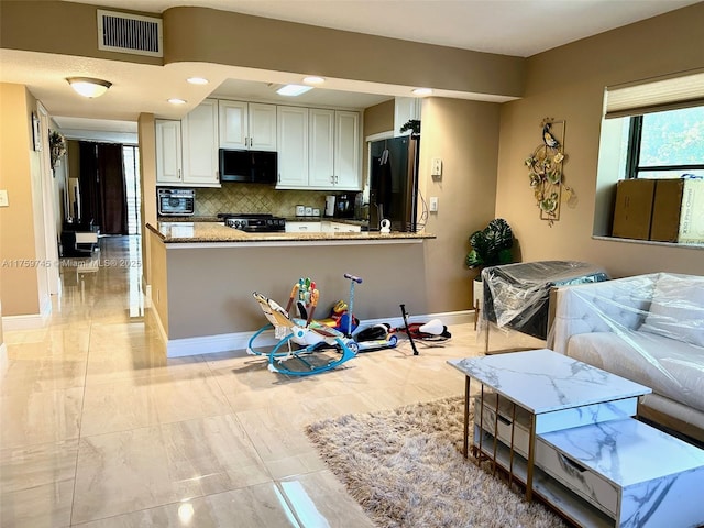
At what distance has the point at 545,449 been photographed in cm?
189

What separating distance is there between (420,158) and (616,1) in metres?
1.89

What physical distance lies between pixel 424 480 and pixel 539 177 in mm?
2961

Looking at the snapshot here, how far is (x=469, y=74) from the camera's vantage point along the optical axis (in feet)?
13.5

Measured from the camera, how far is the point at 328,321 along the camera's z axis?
3949 millimetres

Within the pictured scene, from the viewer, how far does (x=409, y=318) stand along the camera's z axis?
455 centimetres

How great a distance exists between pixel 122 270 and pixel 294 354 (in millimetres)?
5216

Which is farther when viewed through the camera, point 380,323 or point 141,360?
point 380,323

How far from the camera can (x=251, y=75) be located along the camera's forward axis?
3.53 metres

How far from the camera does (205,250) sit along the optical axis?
3670 millimetres

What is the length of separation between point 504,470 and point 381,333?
6.57 ft

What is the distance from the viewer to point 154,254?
4848mm

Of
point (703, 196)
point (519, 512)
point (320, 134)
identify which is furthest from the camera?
point (320, 134)

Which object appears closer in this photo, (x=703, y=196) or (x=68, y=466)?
(x=68, y=466)

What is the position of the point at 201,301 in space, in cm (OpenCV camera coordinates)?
(-113, 29, 372)

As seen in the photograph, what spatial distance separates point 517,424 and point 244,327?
7.92 feet

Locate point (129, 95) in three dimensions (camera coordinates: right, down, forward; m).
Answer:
(-1.95, -1.48, 4.34)

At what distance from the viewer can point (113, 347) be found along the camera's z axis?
154 inches

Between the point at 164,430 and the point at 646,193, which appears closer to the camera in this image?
the point at 164,430

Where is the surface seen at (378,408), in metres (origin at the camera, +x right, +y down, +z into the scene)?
(0.15, 0.83, 2.84)

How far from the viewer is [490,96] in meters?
4.29

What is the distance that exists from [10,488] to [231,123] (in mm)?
4859

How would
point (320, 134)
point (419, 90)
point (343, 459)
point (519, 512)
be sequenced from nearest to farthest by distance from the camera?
point (519, 512), point (343, 459), point (419, 90), point (320, 134)
